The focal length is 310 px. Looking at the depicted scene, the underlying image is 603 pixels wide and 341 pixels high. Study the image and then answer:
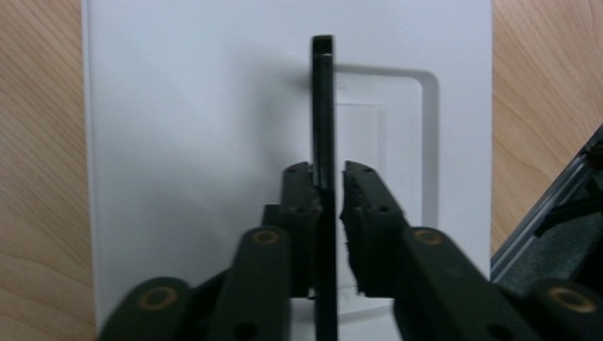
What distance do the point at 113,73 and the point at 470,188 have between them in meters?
0.18

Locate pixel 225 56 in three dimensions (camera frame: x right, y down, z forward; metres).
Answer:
(-0.029, -0.043, 0.117)

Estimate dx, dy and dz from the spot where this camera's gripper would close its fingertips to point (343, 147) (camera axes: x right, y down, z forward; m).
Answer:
(0.011, -0.017, 0.033)

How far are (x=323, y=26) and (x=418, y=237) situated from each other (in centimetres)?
9.7

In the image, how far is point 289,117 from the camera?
0.420ft

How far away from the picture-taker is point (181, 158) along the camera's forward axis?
116 millimetres

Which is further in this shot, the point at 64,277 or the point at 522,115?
the point at 522,115

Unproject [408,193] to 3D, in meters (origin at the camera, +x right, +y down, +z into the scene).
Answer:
(0.056, 0.012, 0.161)

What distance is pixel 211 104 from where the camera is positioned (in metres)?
0.12

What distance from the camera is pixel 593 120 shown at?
21.3 centimetres

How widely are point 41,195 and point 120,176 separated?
0.05 metres

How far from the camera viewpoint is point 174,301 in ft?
0.18

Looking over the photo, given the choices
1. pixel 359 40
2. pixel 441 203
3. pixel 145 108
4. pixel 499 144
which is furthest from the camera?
pixel 499 144

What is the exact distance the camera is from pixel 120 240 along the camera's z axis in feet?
0.37

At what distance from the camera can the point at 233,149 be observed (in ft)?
0.40

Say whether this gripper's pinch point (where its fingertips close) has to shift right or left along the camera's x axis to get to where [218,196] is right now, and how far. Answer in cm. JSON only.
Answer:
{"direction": "left", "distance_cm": 4.1}

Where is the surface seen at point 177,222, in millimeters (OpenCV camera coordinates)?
(-48, 20, 118)

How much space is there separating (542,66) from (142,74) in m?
0.23

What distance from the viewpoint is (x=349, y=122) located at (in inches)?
5.69

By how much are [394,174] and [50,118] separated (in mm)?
155

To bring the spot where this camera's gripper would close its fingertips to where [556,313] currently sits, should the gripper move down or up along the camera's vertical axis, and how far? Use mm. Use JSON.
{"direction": "down", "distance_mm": 18}

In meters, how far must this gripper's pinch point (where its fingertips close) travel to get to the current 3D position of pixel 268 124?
0.04

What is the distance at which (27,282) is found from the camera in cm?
12.7

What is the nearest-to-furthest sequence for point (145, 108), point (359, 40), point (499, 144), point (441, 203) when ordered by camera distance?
point (145, 108)
point (359, 40)
point (441, 203)
point (499, 144)

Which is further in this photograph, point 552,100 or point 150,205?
point 552,100

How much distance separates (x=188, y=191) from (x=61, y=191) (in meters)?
0.06

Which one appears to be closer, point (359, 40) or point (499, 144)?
point (359, 40)
